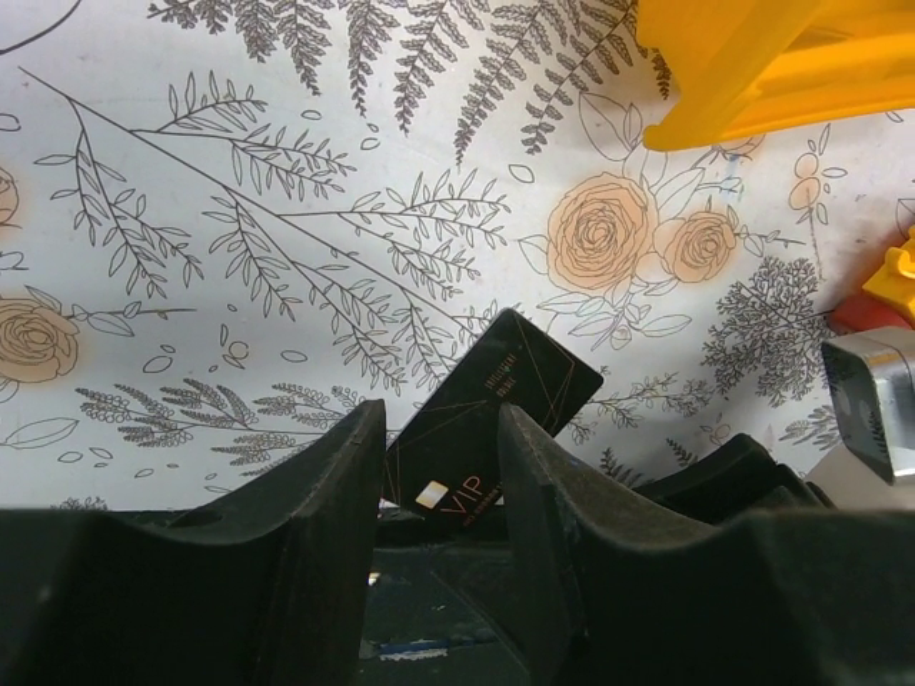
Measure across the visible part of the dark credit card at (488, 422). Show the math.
Actual span ~ 8.5 cm
Edge pixels: (415, 512), (555, 342)
Apparent span = sqrt((555 - 415)**2 + (512 - 342)**2) = 220 px
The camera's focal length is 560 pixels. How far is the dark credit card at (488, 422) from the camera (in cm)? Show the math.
Distance = focal length * actual span / apparent span = 560 * 8.5 / 220 = 21.6 cm
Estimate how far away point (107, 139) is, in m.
0.14
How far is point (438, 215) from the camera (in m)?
0.17
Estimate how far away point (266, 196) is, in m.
0.15
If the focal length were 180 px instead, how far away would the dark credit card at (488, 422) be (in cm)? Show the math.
Distance = focal length * actual span / apparent span = 180 * 8.5 / 220 = 7.0 cm
